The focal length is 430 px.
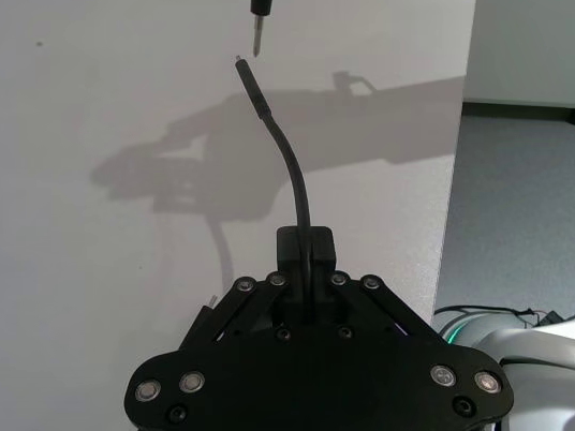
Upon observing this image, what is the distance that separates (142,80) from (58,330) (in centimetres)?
18.3

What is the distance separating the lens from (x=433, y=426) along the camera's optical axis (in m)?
0.09

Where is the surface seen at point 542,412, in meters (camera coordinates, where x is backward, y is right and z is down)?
(-0.576, 0.352, 0.272)

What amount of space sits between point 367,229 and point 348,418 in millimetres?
153

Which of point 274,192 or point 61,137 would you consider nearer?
point 274,192

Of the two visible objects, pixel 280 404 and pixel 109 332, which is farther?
pixel 109 332

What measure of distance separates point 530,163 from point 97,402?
136.5 centimetres

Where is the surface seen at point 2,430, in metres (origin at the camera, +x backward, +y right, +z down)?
(-0.195, -0.131, 0.099)

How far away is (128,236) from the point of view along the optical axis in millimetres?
243

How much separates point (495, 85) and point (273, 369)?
1.41 m

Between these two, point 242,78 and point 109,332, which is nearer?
point 109,332

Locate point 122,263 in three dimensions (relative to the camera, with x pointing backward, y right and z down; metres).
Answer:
(-0.235, -0.091, 0.026)

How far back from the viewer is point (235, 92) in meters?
0.30

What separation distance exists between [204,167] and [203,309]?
0.09 metres

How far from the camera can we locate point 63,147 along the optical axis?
0.28 m

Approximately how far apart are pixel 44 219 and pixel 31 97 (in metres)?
0.11

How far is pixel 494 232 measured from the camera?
1.15 meters

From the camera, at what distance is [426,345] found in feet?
0.36

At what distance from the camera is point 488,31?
3.734 feet

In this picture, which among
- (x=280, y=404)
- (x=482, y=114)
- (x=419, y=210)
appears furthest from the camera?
(x=482, y=114)

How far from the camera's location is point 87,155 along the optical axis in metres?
0.28

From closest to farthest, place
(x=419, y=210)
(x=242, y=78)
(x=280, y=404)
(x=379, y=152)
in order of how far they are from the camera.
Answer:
1. (x=280, y=404)
2. (x=419, y=210)
3. (x=379, y=152)
4. (x=242, y=78)

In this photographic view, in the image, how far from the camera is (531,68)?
47.17 inches
